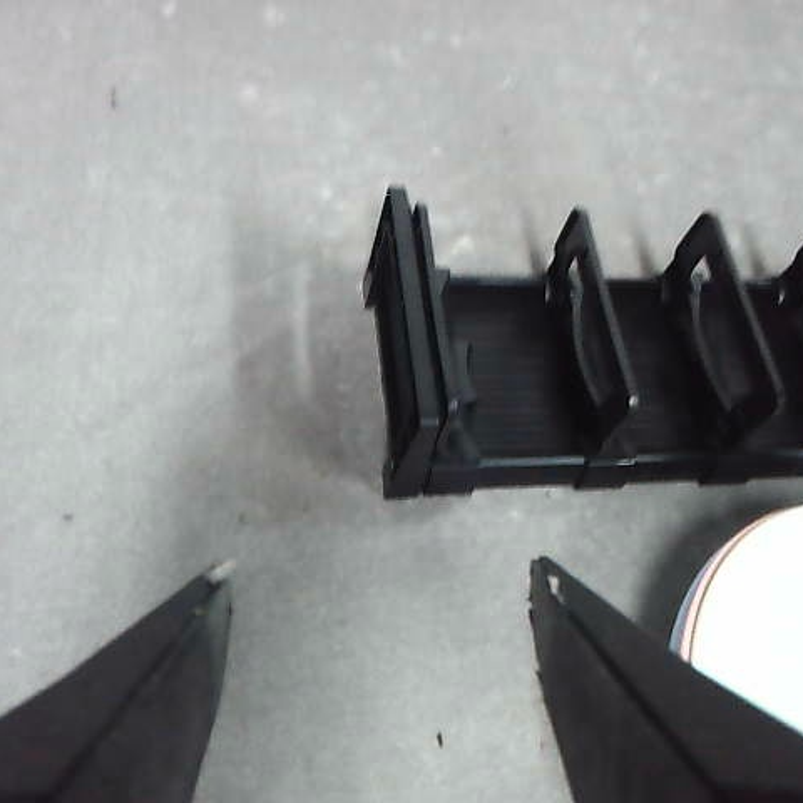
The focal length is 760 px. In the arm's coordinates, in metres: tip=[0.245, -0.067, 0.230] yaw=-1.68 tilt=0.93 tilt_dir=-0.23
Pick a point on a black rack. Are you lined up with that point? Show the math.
Black rack: pixel (576, 377)
Going straight down, the gripper lands at: (305, 762)
Error right in the picture: about 0.122 m
Error up in the picture: about 0.168 m
Picture right, in the arm's axes = (cos(yaw), sin(yaw)) = (cos(-1.68), sin(-1.68)) = (-0.109, -0.994)
Picture up, in the arm's axes = (-sin(yaw), cos(yaw)) = (0.994, -0.109)
Move = error right * picture right + error up * picture up = 0.122 * (-0.109, -0.994) + 0.168 * (0.994, -0.109) = (0.154, -0.140) m
Target = tip + move = (0.245, -0.067) + (0.154, -0.140) = (0.399, -0.207) m
Length of the move = sqrt(0.154^2 + (-0.140)^2) = 0.208 m
Lined up (within 0.02 m)? 0.208 >= 0.02, so no
